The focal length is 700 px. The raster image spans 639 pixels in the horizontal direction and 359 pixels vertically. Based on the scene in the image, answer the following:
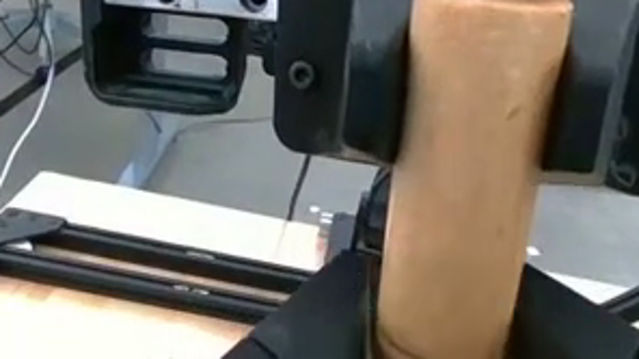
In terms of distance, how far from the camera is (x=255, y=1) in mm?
154

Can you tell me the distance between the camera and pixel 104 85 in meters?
0.17

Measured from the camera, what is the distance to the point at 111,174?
8.184ft

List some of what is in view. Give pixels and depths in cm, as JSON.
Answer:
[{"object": "wooden-handled trowel", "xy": [478, 141], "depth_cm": 7.4}, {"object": "wooden handle", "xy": [428, 338], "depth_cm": 8.4}]

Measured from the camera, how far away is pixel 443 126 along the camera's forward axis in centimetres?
7.5

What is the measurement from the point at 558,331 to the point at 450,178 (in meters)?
0.02

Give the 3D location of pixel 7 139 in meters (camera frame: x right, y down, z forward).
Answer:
(-1.124, -0.146, 2.596)

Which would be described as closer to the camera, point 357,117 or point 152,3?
point 357,117

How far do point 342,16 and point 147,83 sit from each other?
0.200ft

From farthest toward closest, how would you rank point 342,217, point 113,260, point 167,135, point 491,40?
point 167,135, point 342,217, point 113,260, point 491,40

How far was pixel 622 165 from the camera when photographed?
5.13 inches

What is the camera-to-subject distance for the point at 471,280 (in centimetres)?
8.1

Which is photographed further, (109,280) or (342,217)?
(342,217)

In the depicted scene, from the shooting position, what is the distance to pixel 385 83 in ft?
0.25

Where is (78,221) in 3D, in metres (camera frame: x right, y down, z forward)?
(-0.242, 0.042, 0.725)

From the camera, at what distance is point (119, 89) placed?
0.17m

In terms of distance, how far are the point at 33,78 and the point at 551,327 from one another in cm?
325.9
